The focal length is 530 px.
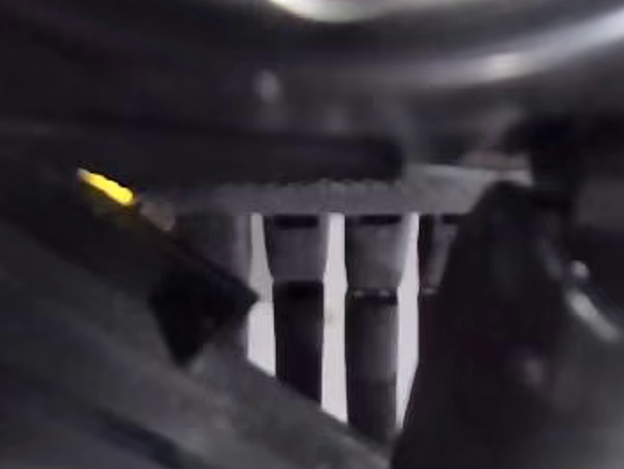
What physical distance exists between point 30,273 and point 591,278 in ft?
0.24

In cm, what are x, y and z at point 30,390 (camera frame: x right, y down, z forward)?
(-4.2, 2.3, 7.8)

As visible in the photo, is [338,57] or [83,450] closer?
[338,57]

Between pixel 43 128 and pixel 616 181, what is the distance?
57mm

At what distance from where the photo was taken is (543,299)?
45 millimetres

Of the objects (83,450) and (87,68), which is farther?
(83,450)

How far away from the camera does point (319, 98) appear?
0.05 m

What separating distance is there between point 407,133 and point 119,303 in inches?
2.12

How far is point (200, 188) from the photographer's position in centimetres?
6.8

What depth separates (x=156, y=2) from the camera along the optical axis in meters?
0.05

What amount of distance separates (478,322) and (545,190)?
0.01 m

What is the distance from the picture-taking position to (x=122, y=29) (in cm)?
5.0

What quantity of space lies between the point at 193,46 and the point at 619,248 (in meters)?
0.04

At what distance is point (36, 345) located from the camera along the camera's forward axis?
7.8 centimetres

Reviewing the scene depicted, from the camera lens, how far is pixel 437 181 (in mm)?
65

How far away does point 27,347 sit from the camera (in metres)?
0.08

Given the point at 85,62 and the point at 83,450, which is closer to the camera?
the point at 85,62

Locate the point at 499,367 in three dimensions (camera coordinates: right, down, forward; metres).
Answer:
(0.018, 0.013, 0.048)

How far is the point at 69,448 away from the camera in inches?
3.13

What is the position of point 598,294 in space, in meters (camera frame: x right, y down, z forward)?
(0.024, 0.005, 0.043)

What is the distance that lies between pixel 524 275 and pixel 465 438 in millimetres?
19
